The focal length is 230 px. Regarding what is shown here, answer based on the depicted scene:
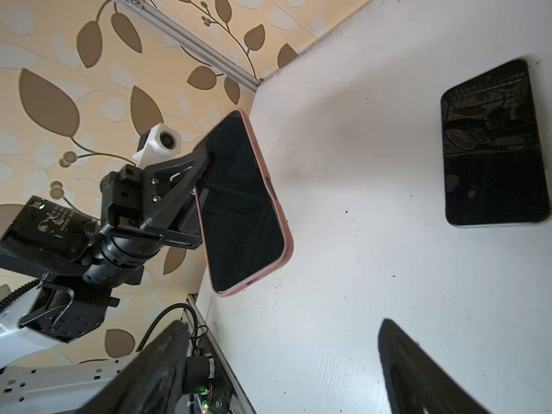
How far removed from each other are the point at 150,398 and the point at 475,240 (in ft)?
0.852

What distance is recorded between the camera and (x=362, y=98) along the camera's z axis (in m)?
0.373

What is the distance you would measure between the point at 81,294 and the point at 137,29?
72.1 centimetres

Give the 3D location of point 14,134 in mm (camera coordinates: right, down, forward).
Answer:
(-612, -161, 556)

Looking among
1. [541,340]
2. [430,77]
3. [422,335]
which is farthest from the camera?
[430,77]

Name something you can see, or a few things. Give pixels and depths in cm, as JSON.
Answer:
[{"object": "phone", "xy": [243, 200], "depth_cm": 18.3}]

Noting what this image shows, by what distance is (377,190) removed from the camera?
0.305m

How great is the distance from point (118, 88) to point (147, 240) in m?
0.625

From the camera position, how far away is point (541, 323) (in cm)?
16.5

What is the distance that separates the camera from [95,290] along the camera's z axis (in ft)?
0.901

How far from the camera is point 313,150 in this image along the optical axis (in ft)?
1.449

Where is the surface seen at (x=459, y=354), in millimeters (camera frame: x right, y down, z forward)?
(158, 120, 198)

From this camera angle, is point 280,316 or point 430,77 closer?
point 430,77

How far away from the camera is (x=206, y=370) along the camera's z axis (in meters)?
0.497

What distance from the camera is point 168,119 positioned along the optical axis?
0.724 m

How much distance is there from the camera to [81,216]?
258 millimetres

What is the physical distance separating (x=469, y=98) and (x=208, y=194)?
27.8 cm

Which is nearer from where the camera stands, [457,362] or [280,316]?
[457,362]
